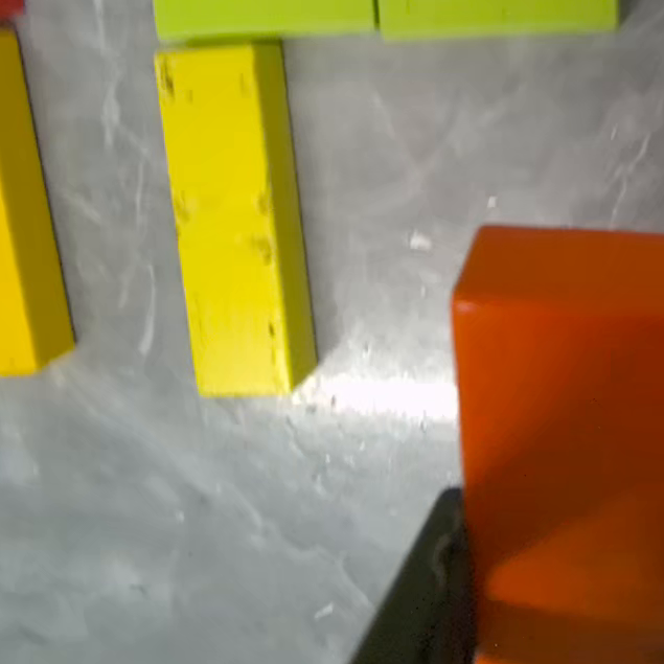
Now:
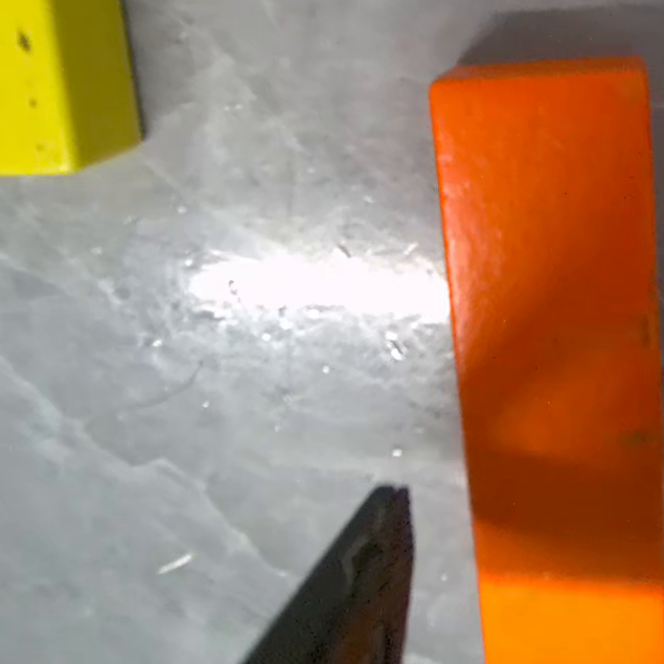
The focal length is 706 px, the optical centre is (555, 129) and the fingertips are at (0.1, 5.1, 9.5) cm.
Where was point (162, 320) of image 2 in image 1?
[323, 465]
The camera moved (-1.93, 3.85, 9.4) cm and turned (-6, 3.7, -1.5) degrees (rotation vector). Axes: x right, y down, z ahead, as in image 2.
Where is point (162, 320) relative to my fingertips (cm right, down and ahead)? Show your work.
Same point in image 1: (323, 465)
Lens distortion: small
Corrected for the turn = (323, 465) rotated by (6, -3.7, 1.5) degrees = (275, 378)
Shift in x = 275 - 162 = 113 px
Pixels from centre = 275 - 555 = -280 px
Depth = (focal length * move right - pixels from centre * move ahead) / shift = (706 * (-1.93) - (-280) * 9.4) / 113 = (-1362.58 - (-2632)) / 113 = 1269.42 / 113 = 11.2 cm
Right of the camera ~ -6.3 cm
Down from the camera ~ 2.8 cm
Offset = (right, down, depth) - fingertips = (-6.3, 2.8, 11.2) - (0.1, 5.1, 9.5) = (-6.4, -2.3, 1.7) cm
If I closed now, would that point be between the fingertips? no
